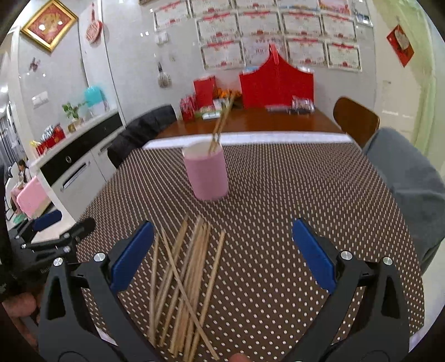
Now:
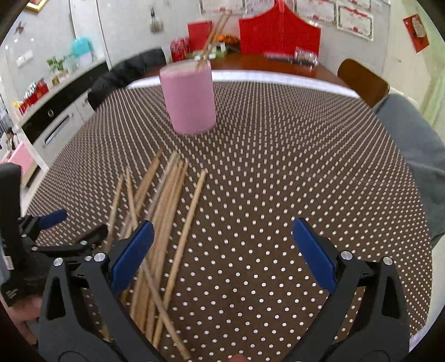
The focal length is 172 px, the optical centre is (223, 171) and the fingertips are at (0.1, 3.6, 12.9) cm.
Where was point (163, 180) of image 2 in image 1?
[193, 238]
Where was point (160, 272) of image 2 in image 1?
[196, 302]
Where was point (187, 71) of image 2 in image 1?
[204, 156]
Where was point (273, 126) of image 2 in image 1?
[278, 188]
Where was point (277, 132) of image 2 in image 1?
[282, 193]
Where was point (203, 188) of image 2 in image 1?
[223, 244]
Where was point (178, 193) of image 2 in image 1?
[205, 248]
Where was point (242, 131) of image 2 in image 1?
[250, 196]
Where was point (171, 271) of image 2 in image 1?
[204, 300]
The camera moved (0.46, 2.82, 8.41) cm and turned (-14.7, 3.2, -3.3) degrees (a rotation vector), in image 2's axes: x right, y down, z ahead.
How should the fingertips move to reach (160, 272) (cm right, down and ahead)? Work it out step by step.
In image 1: (196, 302)
Lens distortion: too large to triangulate
Depth ~ 14.3 cm
Right of the camera ~ -6.4 cm
Down from the camera ~ 10.2 cm
From the fingertips = (right, down, depth) - fingertips = (-6.4, 10.2, 14.3) - (0.1, 3.6, 12.9) = (-6.5, 6.6, 1.4) cm
Between the fingers? no
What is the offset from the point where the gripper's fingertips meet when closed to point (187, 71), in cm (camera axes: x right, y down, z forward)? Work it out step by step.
In image 1: (204, 156)
Lens distortion: too large to triangulate
Depth ~ 20.2 cm
Right of the camera ~ -5.0 cm
Down from the camera ~ -13.5 cm
From the fingertips = (right, down, depth) - fingertips = (-5.0, -13.5, 20.2) - (0.1, 3.6, 12.9) = (-5.1, -17.1, 7.3) cm
Between the fingers? no
